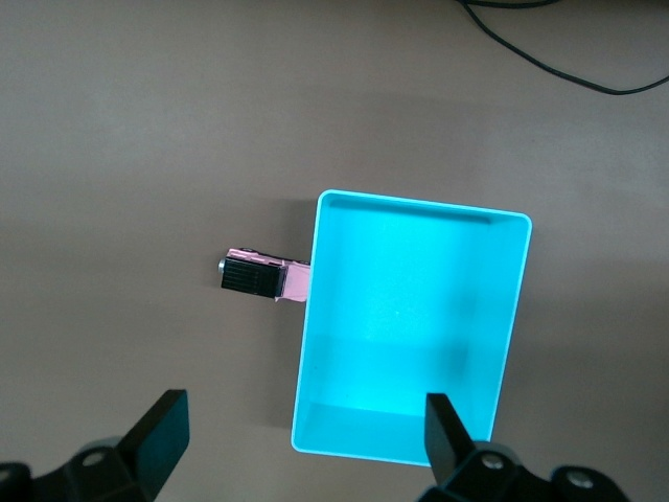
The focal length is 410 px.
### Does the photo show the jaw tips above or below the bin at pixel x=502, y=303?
below

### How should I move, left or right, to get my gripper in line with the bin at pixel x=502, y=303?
right

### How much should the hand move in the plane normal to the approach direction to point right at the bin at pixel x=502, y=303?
0.205 m right, then 0.034 m down

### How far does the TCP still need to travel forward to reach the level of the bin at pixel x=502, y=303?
0.299 m

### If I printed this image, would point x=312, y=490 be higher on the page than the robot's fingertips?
no

